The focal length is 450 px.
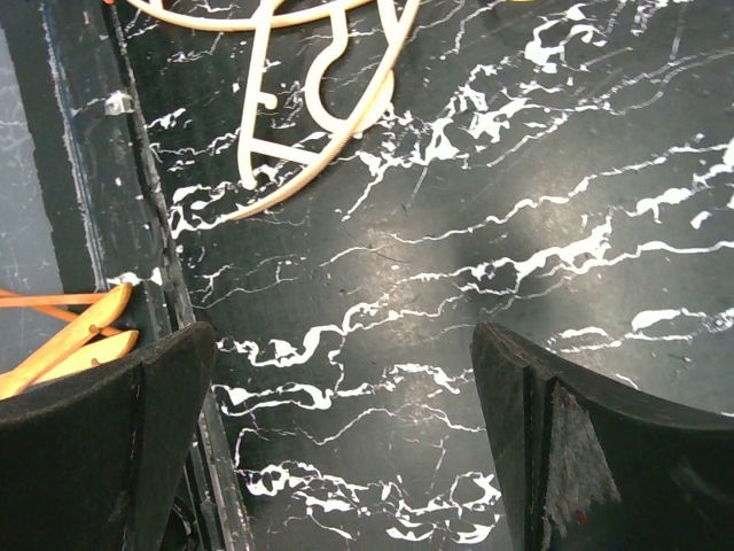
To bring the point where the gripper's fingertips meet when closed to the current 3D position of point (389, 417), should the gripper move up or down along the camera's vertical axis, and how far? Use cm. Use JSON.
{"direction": "down", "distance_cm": 8.7}

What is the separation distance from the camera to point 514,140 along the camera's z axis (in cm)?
29.6

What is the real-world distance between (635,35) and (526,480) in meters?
0.284

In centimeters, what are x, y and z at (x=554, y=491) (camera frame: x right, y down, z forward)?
(3.7, 4.2, 8.9)

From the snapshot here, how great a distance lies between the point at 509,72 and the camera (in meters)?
0.293

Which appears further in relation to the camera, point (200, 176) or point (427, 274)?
point (200, 176)

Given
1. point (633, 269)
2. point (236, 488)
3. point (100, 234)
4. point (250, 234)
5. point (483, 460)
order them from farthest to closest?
point (100, 234) → point (236, 488) → point (250, 234) → point (483, 460) → point (633, 269)

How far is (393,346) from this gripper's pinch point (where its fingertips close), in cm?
18.9

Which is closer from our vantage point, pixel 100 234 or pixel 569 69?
pixel 569 69

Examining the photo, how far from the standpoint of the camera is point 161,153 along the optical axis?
38.8 cm

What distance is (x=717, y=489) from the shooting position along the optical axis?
0.174 ft

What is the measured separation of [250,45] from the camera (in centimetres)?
35.2

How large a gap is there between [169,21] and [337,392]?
33.1 cm

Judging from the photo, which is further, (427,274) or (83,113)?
(83,113)

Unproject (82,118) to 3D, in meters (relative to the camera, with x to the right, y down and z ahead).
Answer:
(-0.267, -0.150, 0.417)

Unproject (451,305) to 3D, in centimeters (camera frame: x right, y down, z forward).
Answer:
(5.9, 1.8, 31.8)

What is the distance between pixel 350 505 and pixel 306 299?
16.8 cm

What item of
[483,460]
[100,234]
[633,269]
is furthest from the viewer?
[100,234]

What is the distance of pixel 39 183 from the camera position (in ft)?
1.439

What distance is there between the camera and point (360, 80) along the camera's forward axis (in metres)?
0.326

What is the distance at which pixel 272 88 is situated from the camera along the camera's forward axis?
1.145ft

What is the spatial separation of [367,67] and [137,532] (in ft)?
1.021

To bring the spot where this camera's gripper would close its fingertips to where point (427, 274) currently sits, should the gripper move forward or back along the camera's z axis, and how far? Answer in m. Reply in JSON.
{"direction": "forward", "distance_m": 0.172}

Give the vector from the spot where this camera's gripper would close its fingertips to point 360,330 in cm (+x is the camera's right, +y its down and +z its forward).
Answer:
(0.3, 2.1, 19.2)

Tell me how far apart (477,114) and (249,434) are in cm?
30.9

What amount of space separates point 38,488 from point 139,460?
32mm

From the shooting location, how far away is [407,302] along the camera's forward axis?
32.8 centimetres
